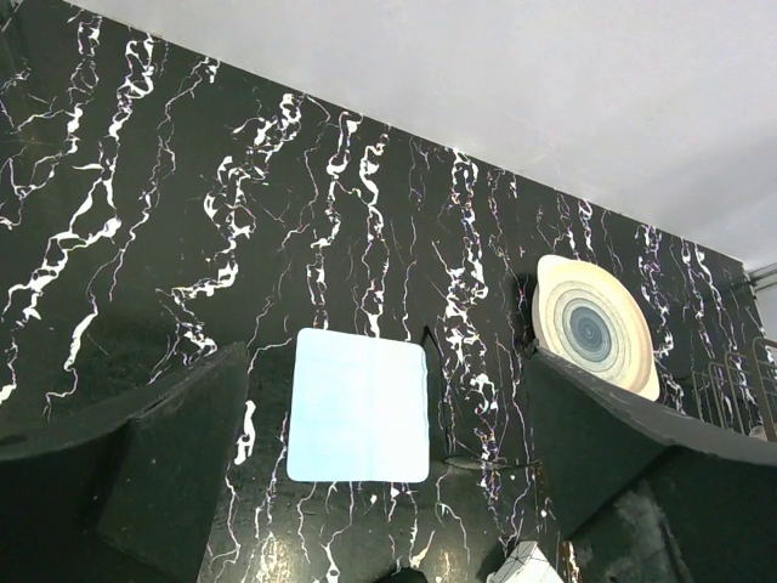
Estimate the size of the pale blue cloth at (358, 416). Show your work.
Real size ≈ 13.5 cm
Edges: (358, 335), (358, 480)
Size in pixels = 480 − 335 = 145 px
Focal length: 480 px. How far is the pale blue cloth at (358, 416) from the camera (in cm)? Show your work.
Distance = focal length × real size ÷ size in pixels = 480 × 13.5 ÷ 145 = 44.7 cm
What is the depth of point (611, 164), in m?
0.654
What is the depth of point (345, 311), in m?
0.478
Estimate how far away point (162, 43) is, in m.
0.512
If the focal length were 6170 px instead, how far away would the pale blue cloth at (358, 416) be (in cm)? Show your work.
Distance = focal length × real size ÷ size in pixels = 6170 × 13.5 ÷ 145 = 574.4 cm
